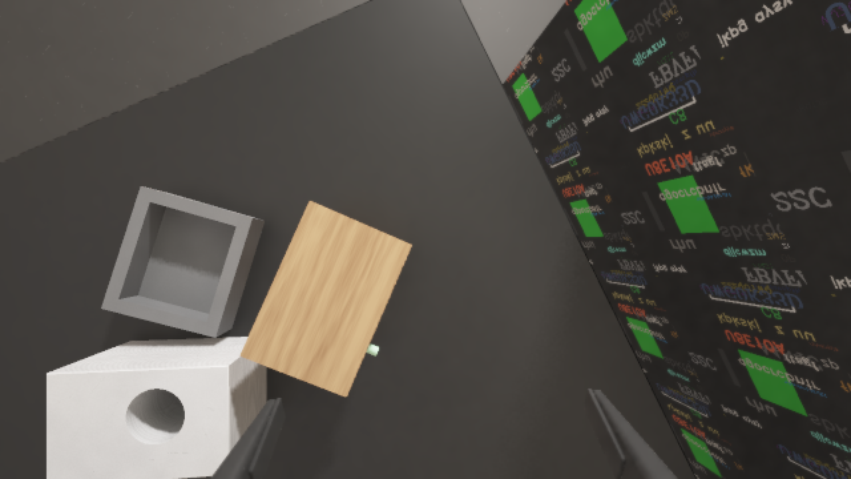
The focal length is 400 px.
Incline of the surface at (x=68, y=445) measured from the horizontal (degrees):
0
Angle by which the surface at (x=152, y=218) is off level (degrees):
89
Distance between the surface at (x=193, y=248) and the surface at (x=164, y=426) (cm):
10.9
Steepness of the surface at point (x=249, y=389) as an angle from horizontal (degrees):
90
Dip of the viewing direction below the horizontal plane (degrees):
84
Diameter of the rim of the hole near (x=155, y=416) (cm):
2.9
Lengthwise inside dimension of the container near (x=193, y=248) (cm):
6.2
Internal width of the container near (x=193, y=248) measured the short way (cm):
5.3
